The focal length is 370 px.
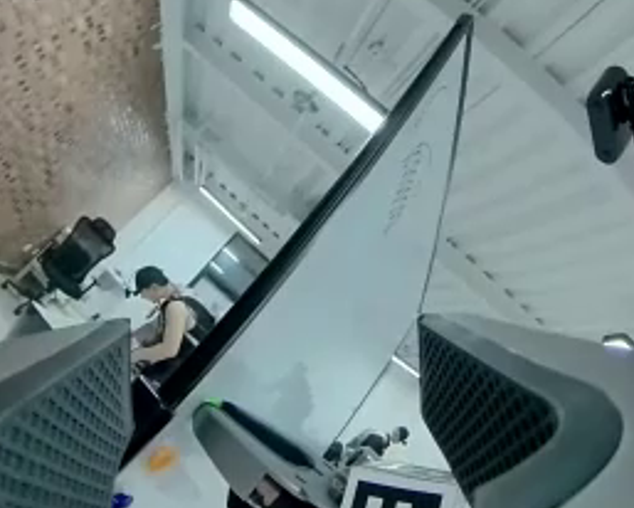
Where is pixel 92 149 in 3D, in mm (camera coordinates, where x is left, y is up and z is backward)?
(1999, 835, -2878)

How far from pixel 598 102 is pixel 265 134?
3.32 m

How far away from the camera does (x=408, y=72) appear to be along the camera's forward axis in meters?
1.99

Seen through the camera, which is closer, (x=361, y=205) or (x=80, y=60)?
(x=361, y=205)

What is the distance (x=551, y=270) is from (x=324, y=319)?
287.5 centimetres

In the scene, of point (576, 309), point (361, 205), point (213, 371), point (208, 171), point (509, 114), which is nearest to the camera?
point (213, 371)

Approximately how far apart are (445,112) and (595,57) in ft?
4.75

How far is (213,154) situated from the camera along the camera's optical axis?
150.95 inches

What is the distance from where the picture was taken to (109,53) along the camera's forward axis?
6.737 ft

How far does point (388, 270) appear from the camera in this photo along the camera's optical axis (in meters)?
0.64

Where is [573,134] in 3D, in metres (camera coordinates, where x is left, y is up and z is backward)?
(-1.205, 0.477, -1.504)

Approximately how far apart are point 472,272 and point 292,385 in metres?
3.16

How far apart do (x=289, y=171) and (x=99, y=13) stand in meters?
2.32

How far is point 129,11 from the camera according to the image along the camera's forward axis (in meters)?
1.86

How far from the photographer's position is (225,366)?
0.31 meters

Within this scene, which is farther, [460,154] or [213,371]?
[460,154]

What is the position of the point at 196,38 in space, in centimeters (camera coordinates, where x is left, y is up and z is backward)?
(104.7, 181.5, -271.1)

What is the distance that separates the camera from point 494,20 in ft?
4.67

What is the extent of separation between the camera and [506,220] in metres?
2.58

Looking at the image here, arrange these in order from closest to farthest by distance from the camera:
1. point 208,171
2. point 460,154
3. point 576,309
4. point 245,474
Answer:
point 245,474
point 460,154
point 576,309
point 208,171

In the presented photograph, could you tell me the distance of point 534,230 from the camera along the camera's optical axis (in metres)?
2.49

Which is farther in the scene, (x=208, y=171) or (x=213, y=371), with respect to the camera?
(x=208, y=171)

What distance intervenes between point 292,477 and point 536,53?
1903 mm
